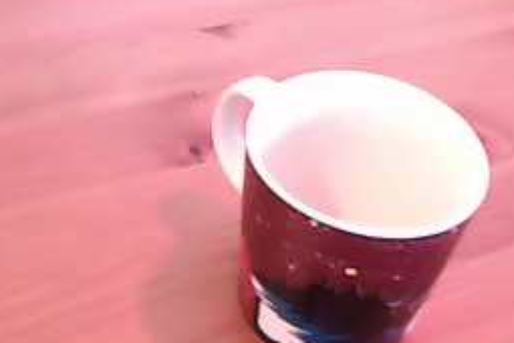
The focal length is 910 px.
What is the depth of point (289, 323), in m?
0.32
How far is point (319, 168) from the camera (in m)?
0.34
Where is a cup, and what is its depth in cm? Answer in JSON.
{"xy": [361, 176], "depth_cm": 34.4}
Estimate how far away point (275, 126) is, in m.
0.32
